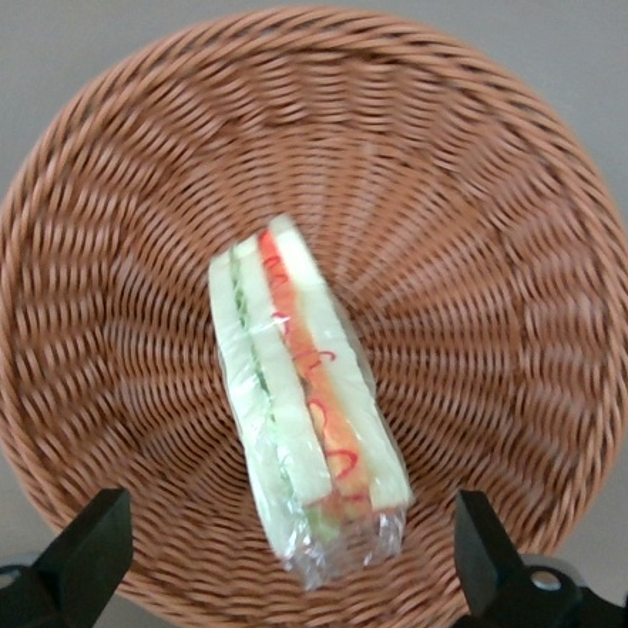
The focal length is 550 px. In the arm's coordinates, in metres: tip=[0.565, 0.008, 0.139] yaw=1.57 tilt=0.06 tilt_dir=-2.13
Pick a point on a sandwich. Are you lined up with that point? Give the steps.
Sandwich: at (298, 402)
Going straight down, the gripper lands at: (302, 482)
Gap right in the picture ≈ -0.001 m
Gap up in the picture ≈ 0.023 m
Picture right, in the arm's axes = (cos(yaw), sin(yaw)) = (cos(1.57), sin(1.57)) = (0.001, 1.000)
Picture up, in the arm's axes = (-sin(yaw), cos(yaw)) = (-1.000, 0.001)
Move = gap right * picture right + gap up * picture up = -0.001 * (0.001, 1.000) + 0.023 * (-1.000, 0.001) = (-0.023, -0.001) m
Target = tip + move = (0.565, 0.008) + (-0.023, -0.001) = (0.542, 0.007) m
Distance to move = sqrt((-0.023)^2 + (-0.001)^2) = 0.023 m
Lined up (within 0.02 m)? 0.023 >= 0.02, so no
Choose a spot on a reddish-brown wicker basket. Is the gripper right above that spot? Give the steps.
Reddish-brown wicker basket: at (490, 257)
Going straight down, the gripper lands at: (302, 482)
Gap right in the picture ≈ 0.085 m
Gap up in the picture ≈ 0.068 m
Picture right, in the arm's axes = (cos(yaw), sin(yaw)) = (cos(1.57), sin(1.57)) = (0.001, 1.000)
Picture up, in the arm's axes = (-sin(yaw), cos(yaw)) = (-1.000, 0.001)
Move = gap right * picture right + gap up * picture up = 0.085 * (0.001, 1.000) + 0.068 * (-1.000, 0.001) = (-0.068, 0.085) m
Target = tip + move = (0.565, 0.008) + (-0.068, 0.085) = (0.497, 0.093) m
Distance to move = sqrt((-0.068)^2 + 0.085^2) = 0.109 m
Lined up (within 0.02 m)? 0.109 >= 0.02, so no
